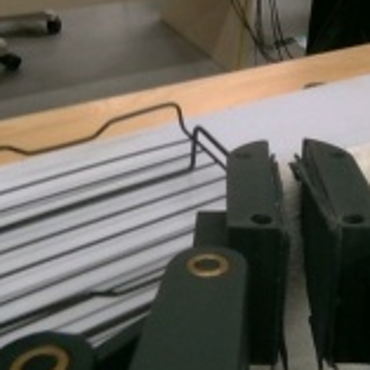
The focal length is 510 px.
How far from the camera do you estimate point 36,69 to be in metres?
1.81

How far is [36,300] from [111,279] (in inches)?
1.81

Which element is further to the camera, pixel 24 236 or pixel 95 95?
pixel 95 95

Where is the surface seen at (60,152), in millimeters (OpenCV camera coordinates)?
(-102, -28, 436)

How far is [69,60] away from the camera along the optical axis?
6.161ft

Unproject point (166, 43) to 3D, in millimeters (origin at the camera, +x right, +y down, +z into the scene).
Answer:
(-73, -571, 2052)

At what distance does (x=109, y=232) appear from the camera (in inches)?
14.43

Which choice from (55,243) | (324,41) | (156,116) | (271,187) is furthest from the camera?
(324,41)

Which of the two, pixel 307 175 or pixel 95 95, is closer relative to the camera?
pixel 307 175

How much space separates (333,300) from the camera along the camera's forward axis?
0.262 ft

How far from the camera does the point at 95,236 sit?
0.36 metres

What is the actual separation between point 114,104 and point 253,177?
456mm

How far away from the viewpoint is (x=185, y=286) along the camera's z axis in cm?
6.6

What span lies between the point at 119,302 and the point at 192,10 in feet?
6.10

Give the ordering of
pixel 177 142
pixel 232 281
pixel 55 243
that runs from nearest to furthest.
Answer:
pixel 232 281
pixel 55 243
pixel 177 142

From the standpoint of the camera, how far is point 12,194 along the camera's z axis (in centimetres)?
39.3

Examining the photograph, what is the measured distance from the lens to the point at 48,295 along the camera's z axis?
0.32 metres

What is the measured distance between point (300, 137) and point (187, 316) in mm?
435

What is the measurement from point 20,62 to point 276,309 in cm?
187.0

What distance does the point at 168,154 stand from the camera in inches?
17.28

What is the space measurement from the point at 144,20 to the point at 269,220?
7.403 ft

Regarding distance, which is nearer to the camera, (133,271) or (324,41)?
(133,271)

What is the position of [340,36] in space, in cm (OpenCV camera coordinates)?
(49.7, -47.4, 157.0)
